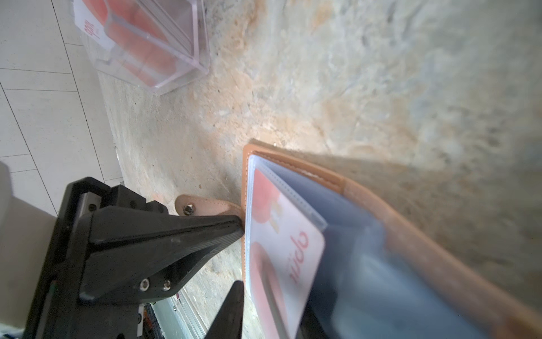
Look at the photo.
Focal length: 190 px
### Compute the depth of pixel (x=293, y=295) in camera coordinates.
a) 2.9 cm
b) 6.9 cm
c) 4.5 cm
b

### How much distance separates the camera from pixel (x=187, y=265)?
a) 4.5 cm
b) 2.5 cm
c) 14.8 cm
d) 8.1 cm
c

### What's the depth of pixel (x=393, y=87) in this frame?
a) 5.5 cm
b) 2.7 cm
a

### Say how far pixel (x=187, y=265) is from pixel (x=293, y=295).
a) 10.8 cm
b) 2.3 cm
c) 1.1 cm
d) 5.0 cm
a

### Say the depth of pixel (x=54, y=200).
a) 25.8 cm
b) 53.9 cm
b

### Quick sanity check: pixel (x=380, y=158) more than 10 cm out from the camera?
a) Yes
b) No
b

